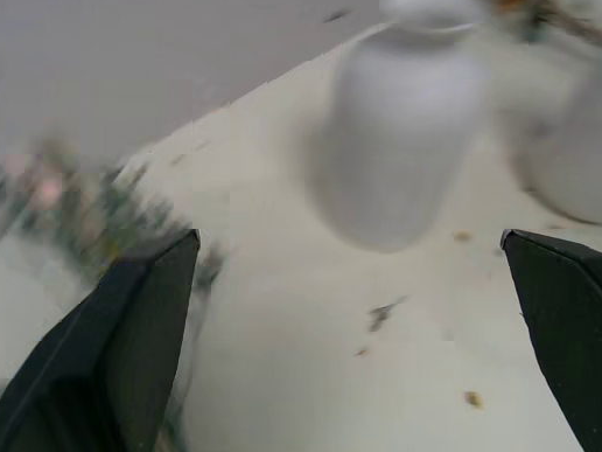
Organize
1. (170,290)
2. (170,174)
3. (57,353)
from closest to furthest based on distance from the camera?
(57,353)
(170,290)
(170,174)

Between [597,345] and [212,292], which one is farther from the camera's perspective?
[212,292]

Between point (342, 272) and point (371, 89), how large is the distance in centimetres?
11.3

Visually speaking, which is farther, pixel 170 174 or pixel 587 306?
pixel 170 174

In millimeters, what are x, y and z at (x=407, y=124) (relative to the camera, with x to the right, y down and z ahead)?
(50, -48, 214)

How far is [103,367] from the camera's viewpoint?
0.061m

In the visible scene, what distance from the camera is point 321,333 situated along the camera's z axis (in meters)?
0.253

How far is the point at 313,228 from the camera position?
0.300m

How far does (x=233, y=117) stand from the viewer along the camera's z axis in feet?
1.206

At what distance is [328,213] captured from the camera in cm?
30.4

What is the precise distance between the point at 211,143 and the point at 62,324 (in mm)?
292

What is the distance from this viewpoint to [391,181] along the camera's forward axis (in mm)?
240

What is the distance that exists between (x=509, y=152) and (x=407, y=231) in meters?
0.139

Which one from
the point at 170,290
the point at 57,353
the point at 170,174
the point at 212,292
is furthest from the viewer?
the point at 170,174

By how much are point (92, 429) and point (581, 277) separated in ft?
0.258

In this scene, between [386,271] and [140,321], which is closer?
[140,321]

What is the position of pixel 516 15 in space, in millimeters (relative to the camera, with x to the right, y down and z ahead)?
(226, -221, 471)

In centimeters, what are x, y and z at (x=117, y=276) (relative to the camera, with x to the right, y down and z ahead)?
(-3.0, 0.8, 7.5)

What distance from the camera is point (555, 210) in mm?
317

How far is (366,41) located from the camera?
221 mm

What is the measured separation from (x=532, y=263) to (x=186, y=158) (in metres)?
0.279

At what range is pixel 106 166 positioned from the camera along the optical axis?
1.045 feet

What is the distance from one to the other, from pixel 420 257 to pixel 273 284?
3.68 inches
